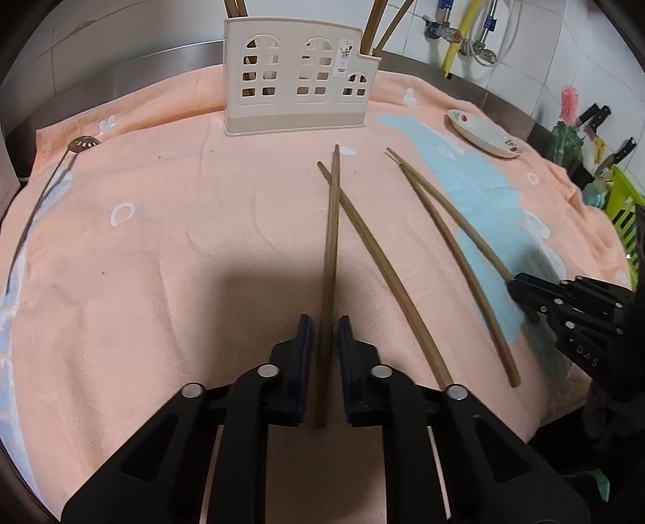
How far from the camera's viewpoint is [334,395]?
0.106 meters

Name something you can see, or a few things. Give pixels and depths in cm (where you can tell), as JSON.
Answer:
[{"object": "slotted spoon", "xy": [82, 143]}, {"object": "peach towel", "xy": [161, 241], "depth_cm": 14.3}, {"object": "straight chopstick", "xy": [331, 241], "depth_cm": 16.5}, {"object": "curved chopstick", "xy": [386, 272], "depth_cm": 15.6}, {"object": "cream utensil holder", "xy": [298, 81], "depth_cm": 22.2}]

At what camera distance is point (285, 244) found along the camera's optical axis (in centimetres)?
15.9

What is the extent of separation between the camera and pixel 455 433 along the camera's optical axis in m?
0.047

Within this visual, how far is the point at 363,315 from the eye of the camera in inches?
5.36

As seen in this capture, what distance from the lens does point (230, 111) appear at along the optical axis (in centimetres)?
22.7

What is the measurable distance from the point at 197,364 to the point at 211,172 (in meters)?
0.164

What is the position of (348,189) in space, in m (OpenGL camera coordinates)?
(0.020, 0.061, -0.207)

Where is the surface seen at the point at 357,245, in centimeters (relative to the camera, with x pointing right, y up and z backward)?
(2.2, 1.1, -16.7)

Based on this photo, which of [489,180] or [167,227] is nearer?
[167,227]

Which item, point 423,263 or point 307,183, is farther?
point 307,183

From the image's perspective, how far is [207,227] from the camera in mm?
157

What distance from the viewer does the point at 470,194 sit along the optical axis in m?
0.248

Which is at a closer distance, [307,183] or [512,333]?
[512,333]

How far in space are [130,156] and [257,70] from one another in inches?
6.76

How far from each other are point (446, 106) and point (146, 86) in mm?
582

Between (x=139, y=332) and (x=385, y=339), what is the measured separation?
138 mm

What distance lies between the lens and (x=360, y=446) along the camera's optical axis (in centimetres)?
9.1
